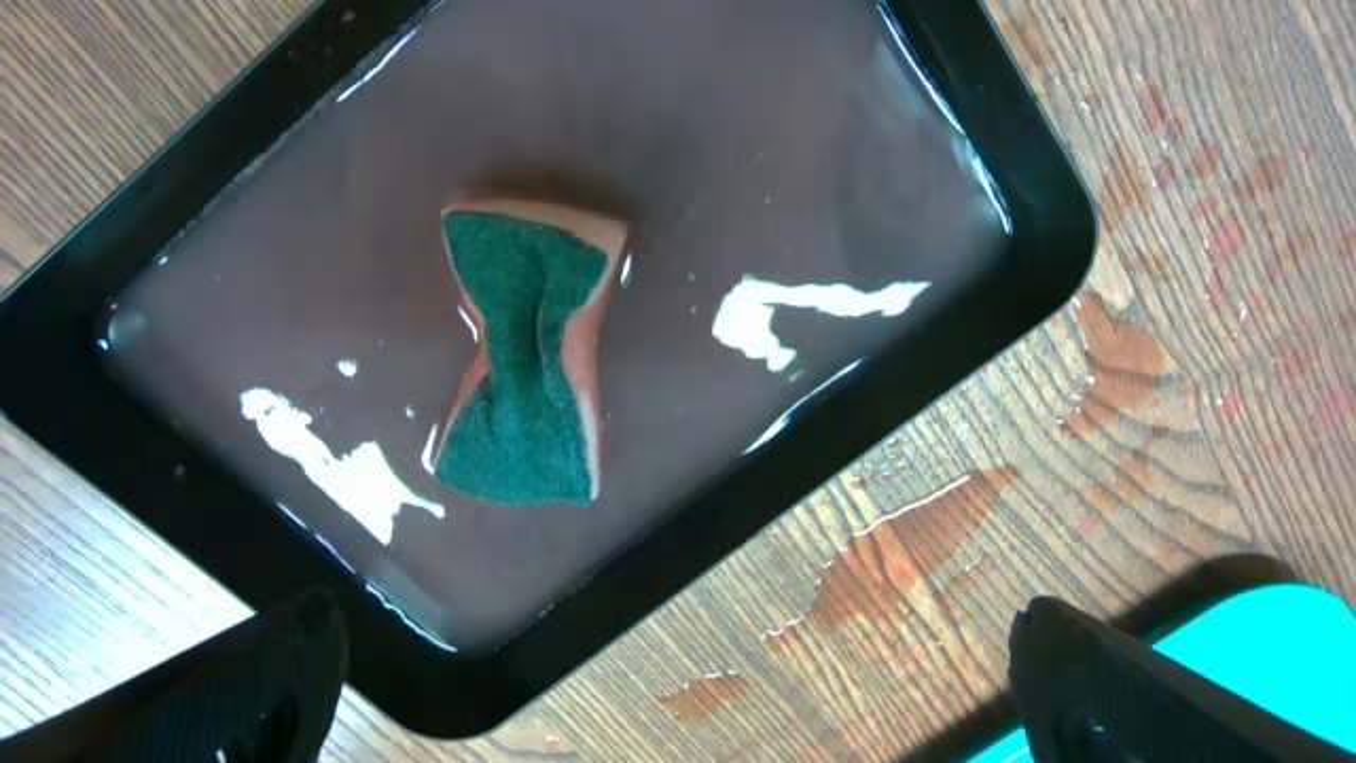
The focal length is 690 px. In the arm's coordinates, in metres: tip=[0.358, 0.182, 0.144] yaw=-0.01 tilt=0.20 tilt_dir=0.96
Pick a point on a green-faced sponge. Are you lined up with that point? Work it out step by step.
Green-faced sponge: at (534, 251)
Going straight down, the gripper lands at: (628, 361)
Offset right in the image ~ -0.027 m
Offset up in the image ~ 0.039 m
Image right, in the arm's axes = (cos(yaw), sin(yaw)) = (cos(-0.01), sin(-0.01)) = (1.000, -0.010)
Image up, in the arm's axes = (-sin(yaw), cos(yaw)) = (0.010, 1.000)
Move = offset right * image right + offset up * image up = -0.027 * (1.000, -0.010) + 0.039 * (0.010, 1.000) = (-0.027, 0.039) m
Target = tip + move = (0.358, 0.182) + (-0.027, 0.039) = (0.331, 0.221) m
Distance to move = sqrt((-0.027)**2 + 0.039**2) = 0.047 m
Lined up (within 0.02 m)? 0.047 >= 0.02, so no
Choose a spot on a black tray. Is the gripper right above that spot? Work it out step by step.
Black tray: at (450, 691)
Going straight down, the gripper lands at: (628, 361)
Offset right in the image ~ -0.066 m
Offset up in the image ~ -0.116 m
Image right, in the arm's axes = (cos(yaw), sin(yaw)) = (cos(-0.01), sin(-0.01)) = (1.000, -0.010)
Image up, in the arm's axes = (-sin(yaw), cos(yaw)) = (0.010, 1.000)
Move = offset right * image right + offset up * image up = -0.066 * (1.000, -0.010) + (-0.116) * (0.010, 1.000) = (-0.067, -0.115) m
Target = tip + move = (0.358, 0.182) + (-0.067, -0.115) = (0.291, 0.067) m
Distance to move = sqrt((-0.067)**2 + (-0.115)**2) = 0.133 m
Lined up (within 0.02 m)? 0.133 >= 0.02, so no
